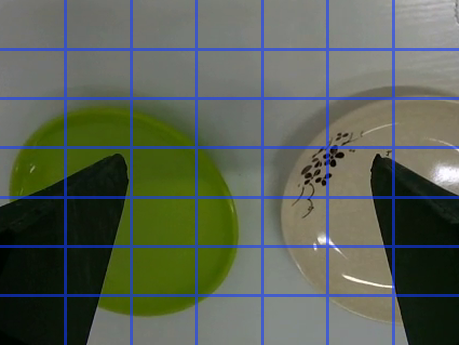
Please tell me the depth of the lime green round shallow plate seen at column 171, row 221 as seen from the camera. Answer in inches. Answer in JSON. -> {"estimate_in": 10.8}
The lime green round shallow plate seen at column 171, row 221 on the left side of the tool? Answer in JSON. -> {"estimate": true}
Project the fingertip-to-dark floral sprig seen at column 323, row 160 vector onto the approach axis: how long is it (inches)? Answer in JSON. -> {"estimate_in": 2.2}
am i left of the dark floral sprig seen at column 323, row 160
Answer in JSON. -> {"estimate": true}
